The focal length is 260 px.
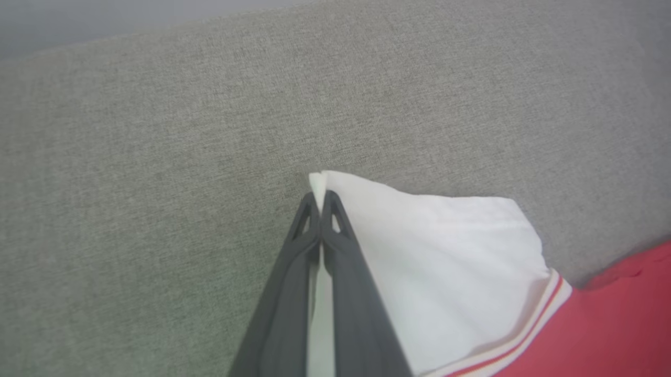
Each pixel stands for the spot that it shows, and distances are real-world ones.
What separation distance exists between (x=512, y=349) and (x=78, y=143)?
0.279 m

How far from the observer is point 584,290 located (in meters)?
0.166

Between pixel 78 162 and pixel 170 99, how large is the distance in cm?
6.2

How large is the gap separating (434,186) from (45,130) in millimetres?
237

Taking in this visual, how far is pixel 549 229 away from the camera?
0.171 meters

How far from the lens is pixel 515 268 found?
0.523 feet

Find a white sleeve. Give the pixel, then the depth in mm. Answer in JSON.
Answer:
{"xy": [445, 261], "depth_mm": 153}

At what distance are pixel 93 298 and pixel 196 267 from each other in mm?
53

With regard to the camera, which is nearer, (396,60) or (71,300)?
(71,300)

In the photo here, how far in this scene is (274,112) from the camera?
0.163m

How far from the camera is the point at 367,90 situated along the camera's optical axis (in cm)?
17.5

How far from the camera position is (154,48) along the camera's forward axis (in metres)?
0.166

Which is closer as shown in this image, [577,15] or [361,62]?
[361,62]

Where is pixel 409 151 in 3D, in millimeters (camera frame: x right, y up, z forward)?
(49, 19, 168)

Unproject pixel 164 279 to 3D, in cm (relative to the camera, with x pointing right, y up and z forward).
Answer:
(-8.9, -5.3, 13.3)

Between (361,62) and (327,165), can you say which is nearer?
(327,165)

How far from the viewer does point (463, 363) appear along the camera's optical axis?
139 mm

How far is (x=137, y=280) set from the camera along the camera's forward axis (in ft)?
0.430
